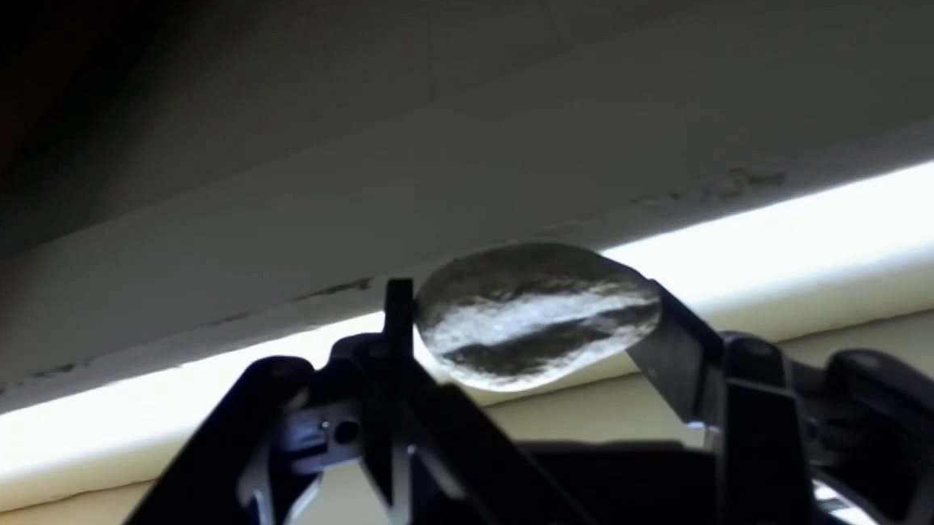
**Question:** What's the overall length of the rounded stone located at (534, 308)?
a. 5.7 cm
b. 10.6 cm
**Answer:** a.

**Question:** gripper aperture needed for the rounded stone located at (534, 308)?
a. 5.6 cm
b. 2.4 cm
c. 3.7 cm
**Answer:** c.

